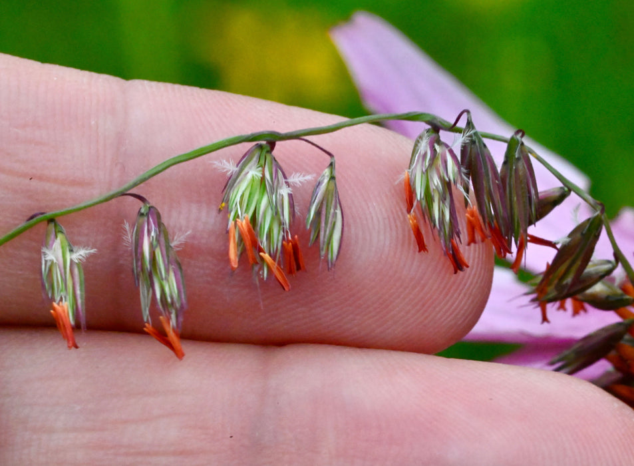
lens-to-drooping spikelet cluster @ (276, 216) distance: 2.7 inches
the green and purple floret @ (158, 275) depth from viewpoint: 2.7 inches
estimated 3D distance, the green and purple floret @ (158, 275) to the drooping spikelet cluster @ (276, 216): 0.3 inches
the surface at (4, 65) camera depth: 2.9 inches
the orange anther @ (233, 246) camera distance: 2.7 inches
